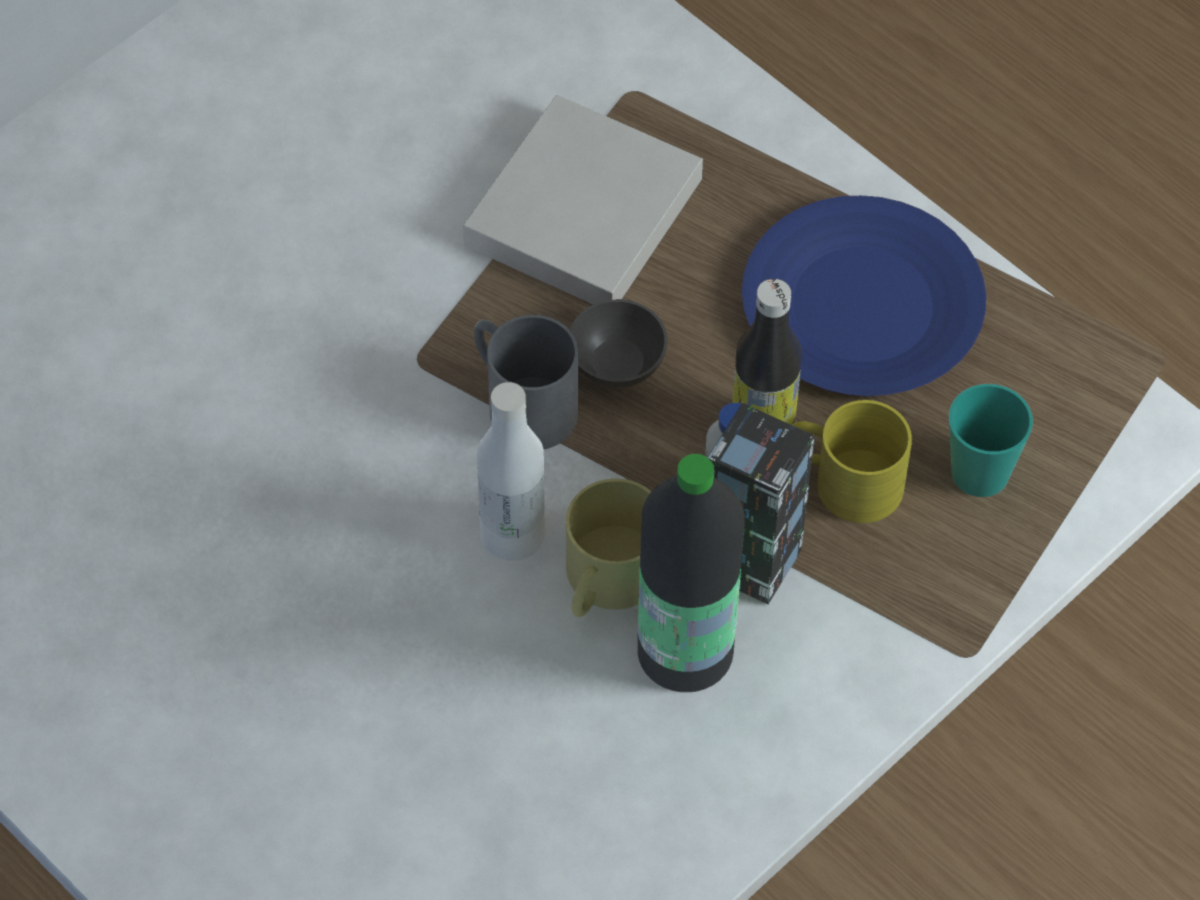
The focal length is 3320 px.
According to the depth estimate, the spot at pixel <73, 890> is 2.89m from the camera.
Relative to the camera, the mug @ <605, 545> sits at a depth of 3.07m.
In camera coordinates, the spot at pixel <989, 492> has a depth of 3.10m.
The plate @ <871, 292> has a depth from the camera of 3.22m.
